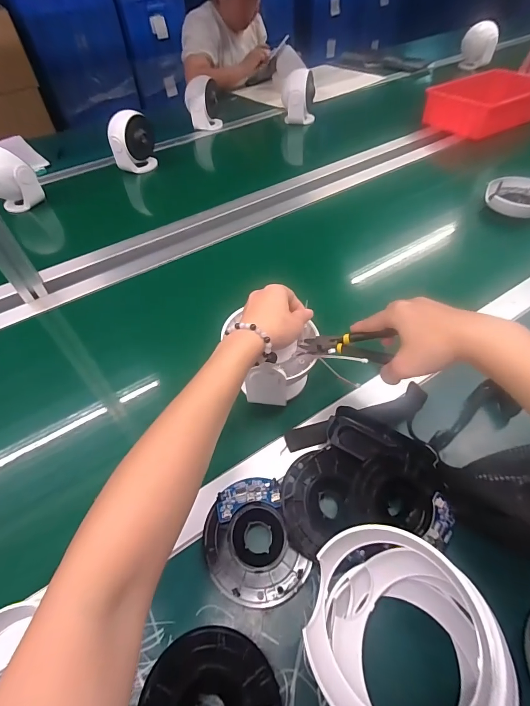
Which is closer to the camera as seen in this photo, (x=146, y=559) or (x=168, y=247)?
(x=146, y=559)

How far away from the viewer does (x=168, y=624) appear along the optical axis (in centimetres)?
31.4

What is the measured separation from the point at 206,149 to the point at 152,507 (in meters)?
1.143

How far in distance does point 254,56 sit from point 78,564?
1579mm

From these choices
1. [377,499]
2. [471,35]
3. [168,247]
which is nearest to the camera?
[377,499]

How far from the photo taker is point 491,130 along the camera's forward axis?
0.892 metres

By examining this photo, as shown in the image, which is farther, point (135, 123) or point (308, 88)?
point (308, 88)

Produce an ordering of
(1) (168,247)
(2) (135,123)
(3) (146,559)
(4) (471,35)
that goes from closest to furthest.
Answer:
(3) (146,559)
(1) (168,247)
(2) (135,123)
(4) (471,35)

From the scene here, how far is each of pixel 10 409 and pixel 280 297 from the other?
79.3cm

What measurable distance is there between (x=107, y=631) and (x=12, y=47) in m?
2.300

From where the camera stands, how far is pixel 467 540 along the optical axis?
0.353 metres

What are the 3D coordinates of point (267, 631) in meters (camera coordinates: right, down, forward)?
(0.001, 0.236, 0.311)

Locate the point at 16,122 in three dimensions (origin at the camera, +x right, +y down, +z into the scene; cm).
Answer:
(-125.6, -116.3, 161.3)

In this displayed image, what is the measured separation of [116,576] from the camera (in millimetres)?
189

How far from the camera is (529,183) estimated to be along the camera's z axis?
0.686m

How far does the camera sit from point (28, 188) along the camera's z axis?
0.746 meters

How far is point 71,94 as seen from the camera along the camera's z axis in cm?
184.0

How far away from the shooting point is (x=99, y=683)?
0.539ft

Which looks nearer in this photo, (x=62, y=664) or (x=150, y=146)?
(x=62, y=664)

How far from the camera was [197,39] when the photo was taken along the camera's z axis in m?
1.195

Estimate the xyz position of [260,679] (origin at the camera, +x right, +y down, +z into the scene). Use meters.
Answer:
(-0.004, 0.250, 0.282)

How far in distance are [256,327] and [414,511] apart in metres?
0.235

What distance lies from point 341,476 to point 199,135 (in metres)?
1.089
